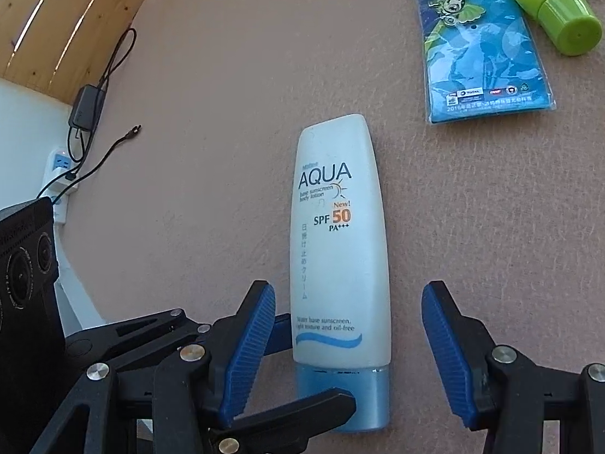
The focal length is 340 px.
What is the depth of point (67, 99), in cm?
39.5
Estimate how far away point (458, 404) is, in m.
0.070
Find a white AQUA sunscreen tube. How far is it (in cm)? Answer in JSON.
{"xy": [340, 286], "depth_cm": 13.3}
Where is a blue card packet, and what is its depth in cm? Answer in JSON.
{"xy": [482, 67], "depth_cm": 13.9}
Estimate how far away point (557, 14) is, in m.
0.111
